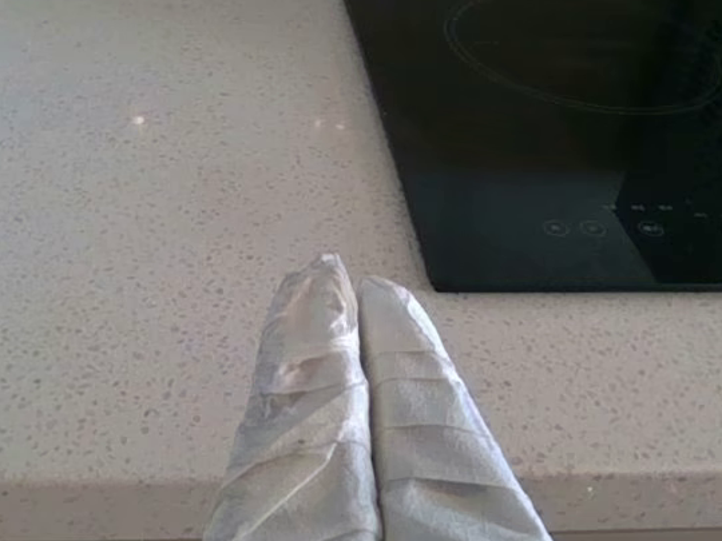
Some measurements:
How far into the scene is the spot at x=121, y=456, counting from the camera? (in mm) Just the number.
312

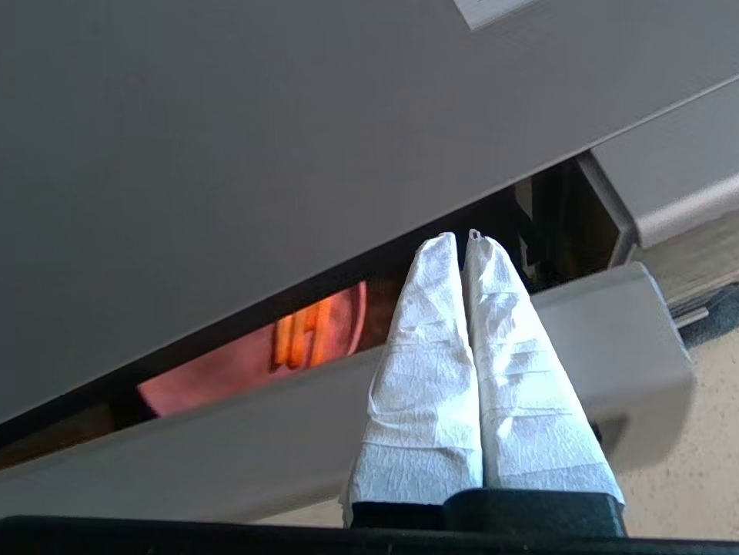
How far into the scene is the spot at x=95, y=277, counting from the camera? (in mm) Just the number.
156

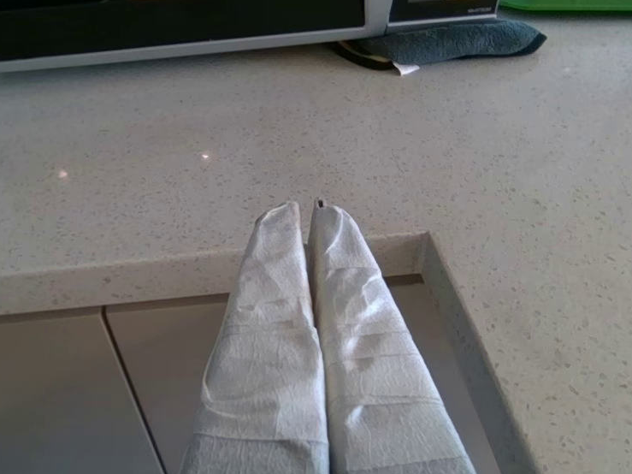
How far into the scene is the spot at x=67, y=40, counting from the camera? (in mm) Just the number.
451

